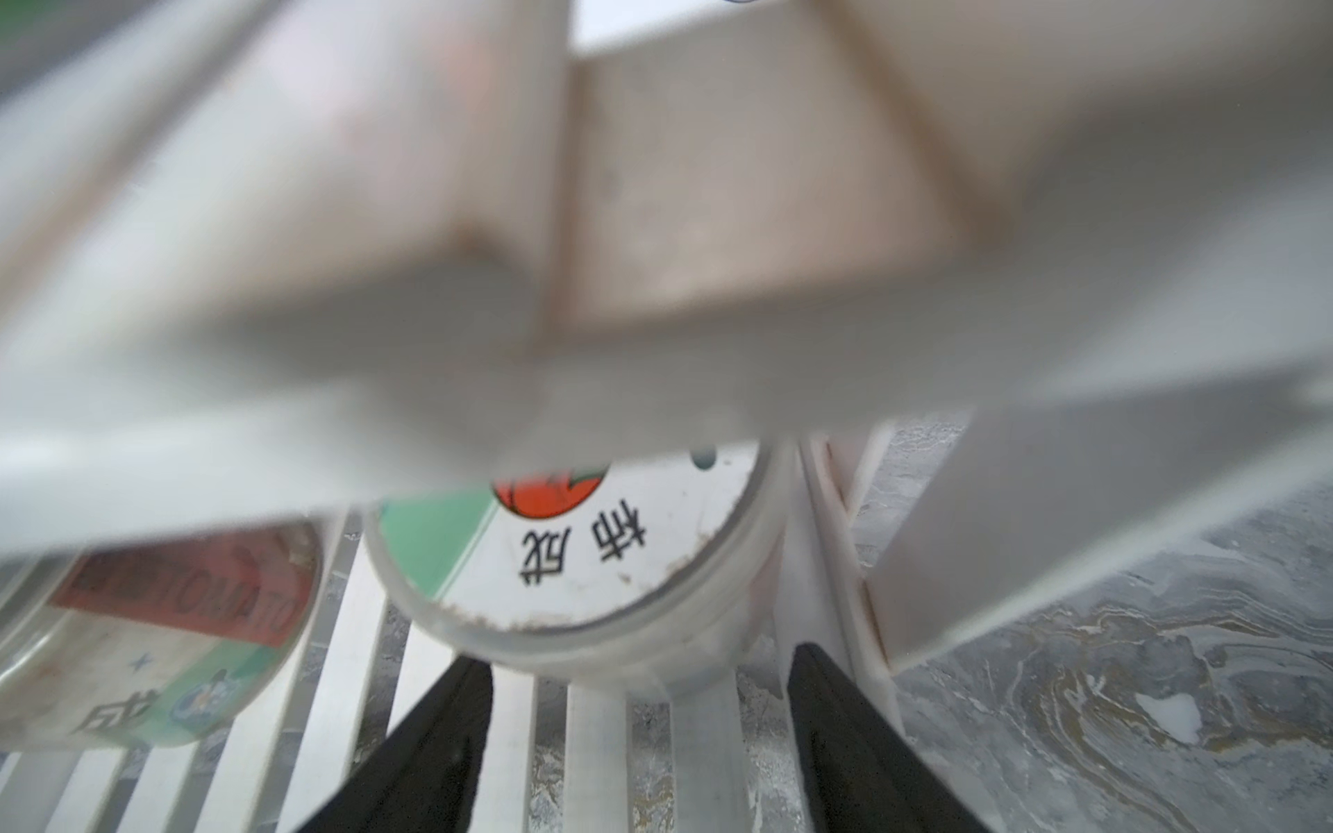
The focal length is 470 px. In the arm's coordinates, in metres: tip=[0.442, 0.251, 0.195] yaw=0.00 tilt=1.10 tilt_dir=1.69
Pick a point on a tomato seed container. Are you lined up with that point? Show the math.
Tomato seed container: pixel (604, 579)
Where the gripper would land if lowered vertically: (648, 673)
Gap right in the picture ≈ 0.002 m
Gap up in the picture ≈ 0.006 m
Picture right, in the arm's axes = (cos(yaw), sin(yaw)) = (cos(0.00), sin(0.00)) = (1.000, 0.000)
Picture up, in the arm's axes = (-sin(yaw), cos(yaw)) = (0.000, 1.000)
Move = gap right × picture right + gap up × picture up = 0.002 × (1.000, 0.000) + 0.006 × (0.000, 1.000) = (0.002, 0.006) m
New position = tip + move = (0.442, 0.251) + (0.002, 0.006) = (0.444, 0.257) m
Length of the move = √(0.002² + 0.006²) = 0.006 m
Lined up (within 0.02 m)? 0.006 < 0.02, so yes
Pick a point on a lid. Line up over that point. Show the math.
Lid: pixel (539, 553)
Where the gripper would land if lowered vertically: (648, 673)
Gap right in the picture ≈ -0.009 m
Gap up in the picture ≈ 0.010 m
Picture right, in the arm's axes = (cos(yaw), sin(yaw)) = (cos(0.00), sin(0.00)) = (1.000, 0.000)
Picture up, in the arm's axes = (-sin(yaw), cos(yaw)) = (0.000, 1.000)
Move = gap right × picture right + gap up × picture up = -0.009 × (1.000, 0.000) + 0.010 × (0.000, 1.000) = (-0.009, 0.010) m
New position = tip + move = (0.442, 0.251) + (-0.009, 0.010) = (0.433, 0.261) m
Length of the move = √((-0.009)² + 0.010²) = 0.013 m
Already lined up (within 0.02 m)? 0.013 < 0.02, so yes
